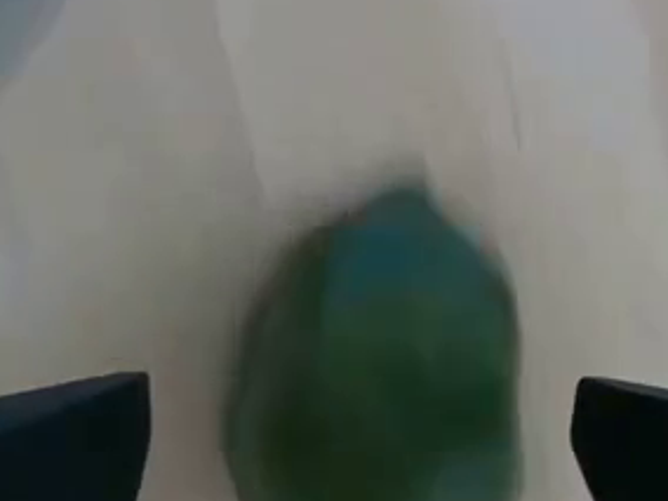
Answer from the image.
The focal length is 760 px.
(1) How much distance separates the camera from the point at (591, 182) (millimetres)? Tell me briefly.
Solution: 183 mm.
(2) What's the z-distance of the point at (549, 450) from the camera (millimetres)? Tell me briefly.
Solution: It's 173 mm away.
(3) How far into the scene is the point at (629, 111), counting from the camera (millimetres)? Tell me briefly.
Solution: The camera is 188 mm from the point at (629, 111).
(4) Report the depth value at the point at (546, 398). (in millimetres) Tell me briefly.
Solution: 174 mm.
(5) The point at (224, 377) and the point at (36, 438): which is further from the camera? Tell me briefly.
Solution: The point at (224, 377) is further.
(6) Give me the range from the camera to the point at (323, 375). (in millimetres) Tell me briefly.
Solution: It's roughly 141 mm from the lens.
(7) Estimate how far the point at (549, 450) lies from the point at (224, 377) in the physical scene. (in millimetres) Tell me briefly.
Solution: approx 76 mm
